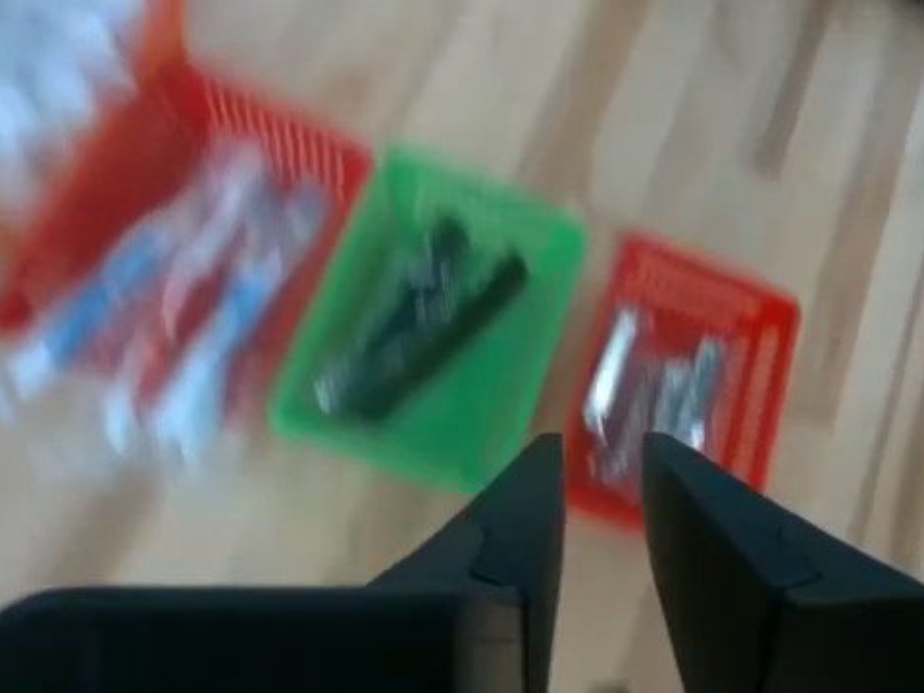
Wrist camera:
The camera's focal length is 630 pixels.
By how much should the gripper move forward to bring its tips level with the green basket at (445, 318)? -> Roughly 23.7 centimeters.
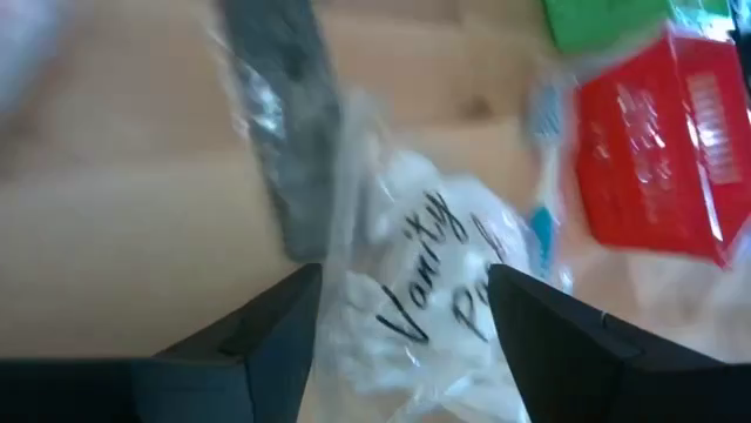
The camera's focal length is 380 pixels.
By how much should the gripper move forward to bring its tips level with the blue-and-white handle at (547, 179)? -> Roughly 9.8 centimeters.
